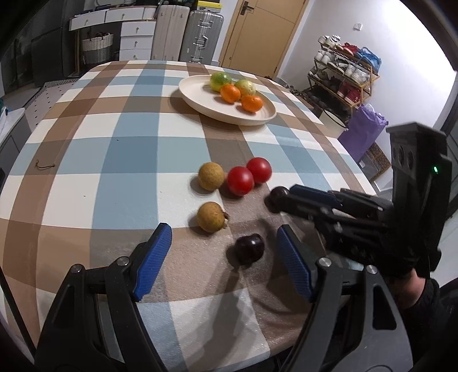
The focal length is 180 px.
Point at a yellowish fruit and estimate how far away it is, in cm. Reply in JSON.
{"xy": [210, 177], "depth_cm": 18.4}
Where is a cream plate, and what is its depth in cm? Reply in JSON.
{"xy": [196, 91], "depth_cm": 36.0}
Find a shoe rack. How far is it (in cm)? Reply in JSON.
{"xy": [350, 81], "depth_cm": 115.5}
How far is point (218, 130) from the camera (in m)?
0.28
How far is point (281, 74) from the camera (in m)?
2.55
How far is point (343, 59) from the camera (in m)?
1.21
